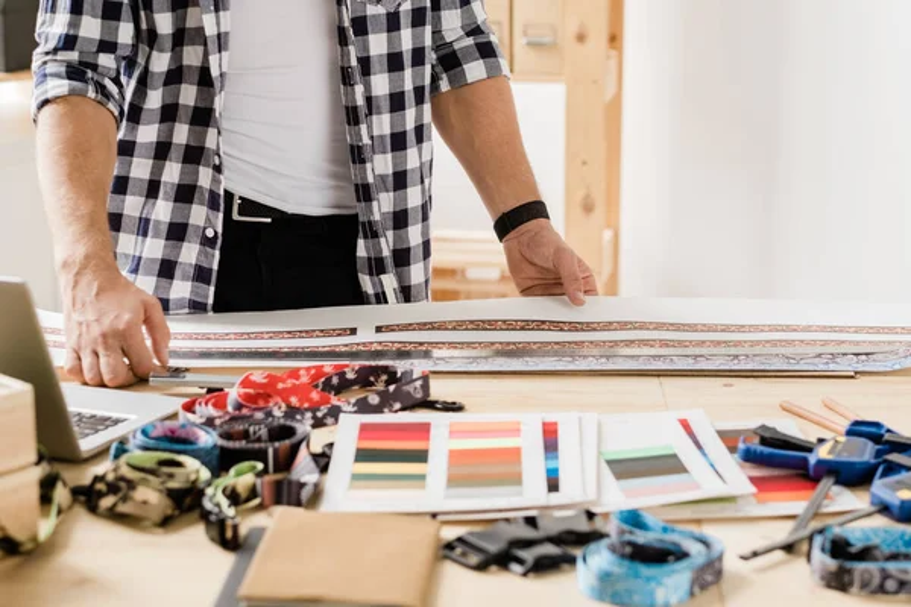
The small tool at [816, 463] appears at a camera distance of 195cm.
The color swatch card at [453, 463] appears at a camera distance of 199cm.
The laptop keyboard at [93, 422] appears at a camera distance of 216cm.
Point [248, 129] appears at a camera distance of 283cm.
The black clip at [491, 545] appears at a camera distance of 180cm.
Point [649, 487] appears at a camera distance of 194cm.
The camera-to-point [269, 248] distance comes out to 283cm.
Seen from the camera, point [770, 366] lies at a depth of 237cm.
